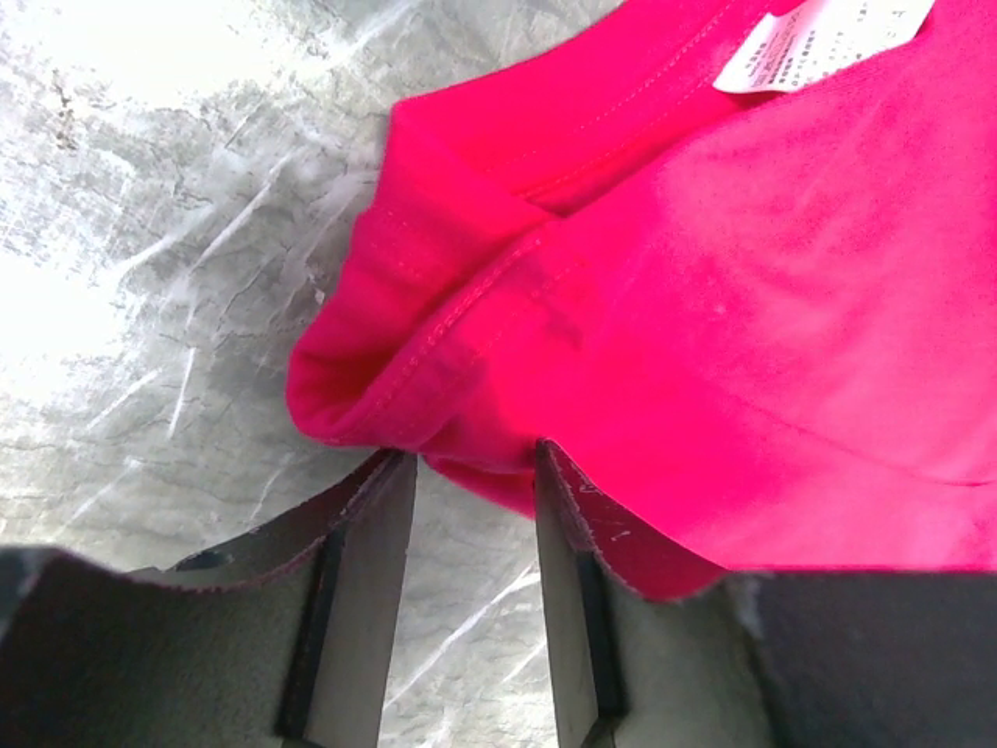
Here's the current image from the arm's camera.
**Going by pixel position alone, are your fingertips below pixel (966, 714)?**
No.

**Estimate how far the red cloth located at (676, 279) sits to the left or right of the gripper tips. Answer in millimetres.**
53 mm to the right, roughly.

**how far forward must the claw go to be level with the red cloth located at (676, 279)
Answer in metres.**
Estimated 0.041 m.

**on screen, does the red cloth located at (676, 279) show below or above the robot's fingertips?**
In the 2D image, the red cloth located at (676, 279) is above the robot's fingertips.

